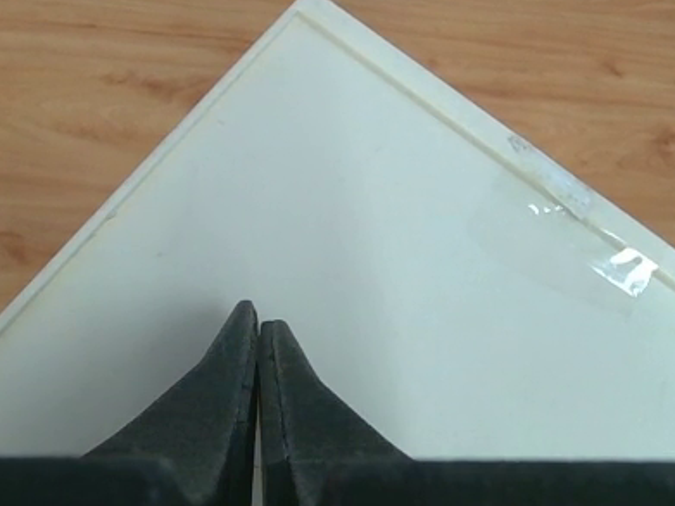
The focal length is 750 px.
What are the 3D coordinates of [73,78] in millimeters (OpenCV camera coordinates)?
(-156, -103, 425)

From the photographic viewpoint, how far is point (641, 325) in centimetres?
17.9

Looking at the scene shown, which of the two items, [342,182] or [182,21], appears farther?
[182,21]

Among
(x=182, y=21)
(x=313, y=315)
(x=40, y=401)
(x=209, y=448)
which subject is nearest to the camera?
(x=209, y=448)

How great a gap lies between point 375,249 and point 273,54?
2.07 inches

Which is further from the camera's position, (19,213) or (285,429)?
(19,213)

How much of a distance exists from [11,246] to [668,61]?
49.6 centimetres

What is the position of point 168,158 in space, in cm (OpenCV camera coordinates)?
(-3.7, -2.1, 15.9)

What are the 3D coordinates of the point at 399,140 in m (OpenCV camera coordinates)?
(0.014, -0.026, 0.177)

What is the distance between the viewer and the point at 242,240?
157mm

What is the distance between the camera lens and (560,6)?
0.578m

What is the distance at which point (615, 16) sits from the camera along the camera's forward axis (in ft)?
1.944

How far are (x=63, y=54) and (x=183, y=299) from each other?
335 millimetres

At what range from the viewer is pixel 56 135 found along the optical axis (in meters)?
0.408

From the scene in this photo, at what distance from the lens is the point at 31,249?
0.380 metres

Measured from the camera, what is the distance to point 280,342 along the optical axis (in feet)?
0.411

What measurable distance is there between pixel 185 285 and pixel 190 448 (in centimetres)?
7.3

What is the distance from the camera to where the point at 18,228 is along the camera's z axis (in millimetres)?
382

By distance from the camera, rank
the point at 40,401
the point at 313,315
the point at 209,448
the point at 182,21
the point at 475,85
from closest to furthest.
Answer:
the point at 209,448
the point at 40,401
the point at 313,315
the point at 182,21
the point at 475,85

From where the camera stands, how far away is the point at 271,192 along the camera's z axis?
163mm

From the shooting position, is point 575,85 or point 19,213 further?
point 575,85

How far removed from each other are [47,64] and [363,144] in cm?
31.7

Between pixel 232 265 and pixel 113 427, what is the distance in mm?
40
